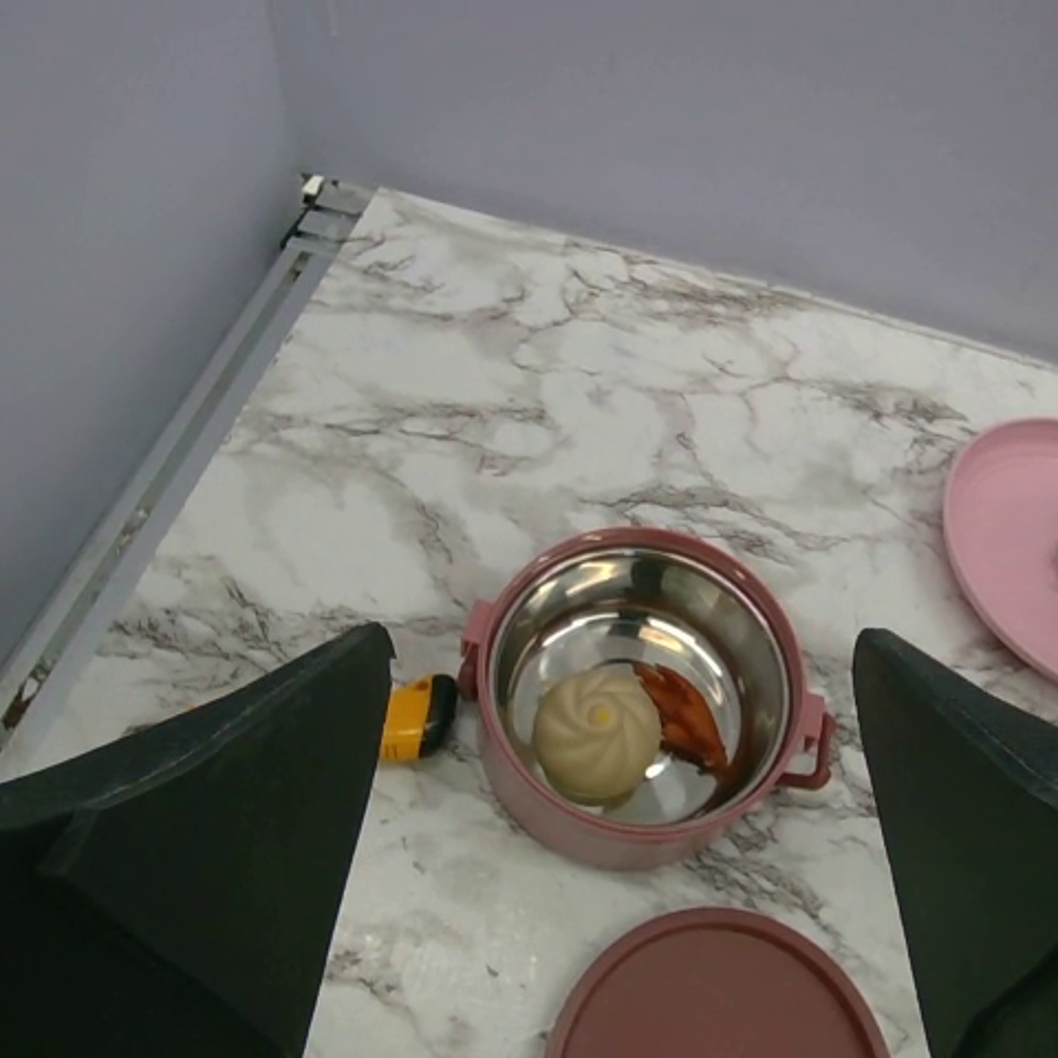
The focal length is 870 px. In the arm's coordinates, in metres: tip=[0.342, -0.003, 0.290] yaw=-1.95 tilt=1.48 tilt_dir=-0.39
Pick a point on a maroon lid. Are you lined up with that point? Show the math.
Maroon lid: pixel (728, 981)
Going straight down, the gripper lands at: (527, 941)
Error right in the image ~ 0.088 m
Error up in the image ~ -0.015 m
Image right, in the arm's axes = (cos(yaw), sin(yaw)) = (cos(-1.95), sin(-1.95)) = (-0.370, -0.929)
Image up, in the arm's axes = (-sin(yaw), cos(yaw)) = (0.929, -0.370)
Move = error right * image right + error up * image up = 0.088 * (-0.370, -0.929) + (-0.015) * (0.929, -0.370) = (-0.046, -0.076) m
Target = tip + move = (0.342, -0.003) + (-0.046, -0.076) = (0.296, -0.079) m
Distance to move = sqrt((-0.046)**2 + (-0.076)**2) = 0.089 m
Lined up (within 0.02 m)? 0.089 >= 0.02, so no
